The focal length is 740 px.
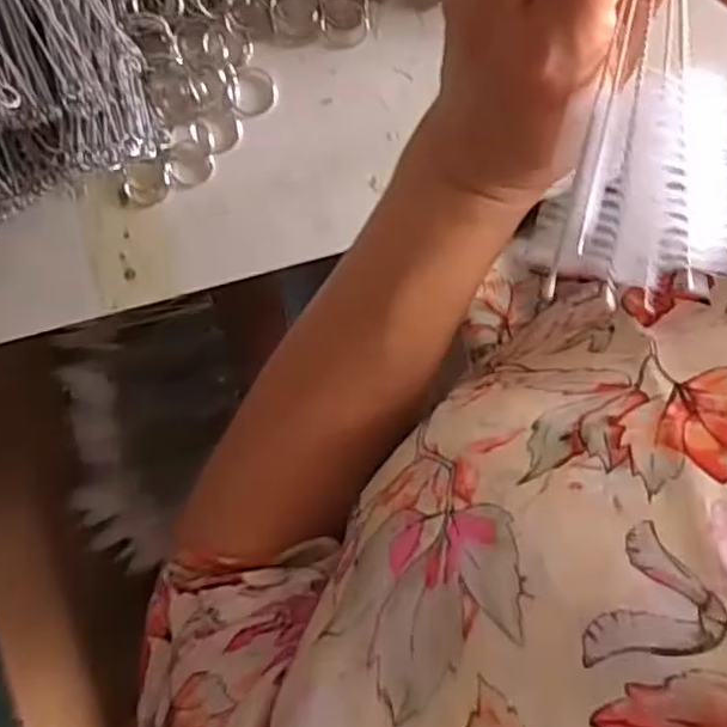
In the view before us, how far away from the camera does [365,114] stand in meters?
0.360

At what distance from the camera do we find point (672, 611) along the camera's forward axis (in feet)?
0.567

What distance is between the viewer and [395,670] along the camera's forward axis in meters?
0.209

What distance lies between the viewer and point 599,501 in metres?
0.201

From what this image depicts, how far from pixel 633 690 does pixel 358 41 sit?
0.297 m

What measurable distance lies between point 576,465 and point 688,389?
0.133 ft

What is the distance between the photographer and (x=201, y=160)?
1.230 feet

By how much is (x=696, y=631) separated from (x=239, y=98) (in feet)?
1.001

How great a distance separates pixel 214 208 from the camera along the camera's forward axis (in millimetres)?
385

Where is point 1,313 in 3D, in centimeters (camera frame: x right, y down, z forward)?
(-20.1, -3.1, 41.6)

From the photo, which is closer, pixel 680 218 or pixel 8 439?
pixel 680 218

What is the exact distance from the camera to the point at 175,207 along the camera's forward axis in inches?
15.23

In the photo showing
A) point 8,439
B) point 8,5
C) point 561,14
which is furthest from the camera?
point 8,439

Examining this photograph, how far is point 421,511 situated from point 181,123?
24.5cm

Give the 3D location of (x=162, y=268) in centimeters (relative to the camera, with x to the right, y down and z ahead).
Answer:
(-10.8, -5.4, 39.7)

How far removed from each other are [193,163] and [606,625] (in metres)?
0.294

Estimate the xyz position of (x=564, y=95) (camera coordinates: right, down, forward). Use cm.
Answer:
(5.6, -7.5, 19.5)

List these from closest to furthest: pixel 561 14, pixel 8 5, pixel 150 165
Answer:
pixel 561 14
pixel 8 5
pixel 150 165

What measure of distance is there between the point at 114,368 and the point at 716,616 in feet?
2.625

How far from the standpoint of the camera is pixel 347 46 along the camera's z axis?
1.153ft

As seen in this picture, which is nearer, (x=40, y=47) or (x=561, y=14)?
(x=561, y=14)

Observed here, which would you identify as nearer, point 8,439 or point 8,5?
point 8,5

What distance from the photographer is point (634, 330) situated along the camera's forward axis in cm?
25.5
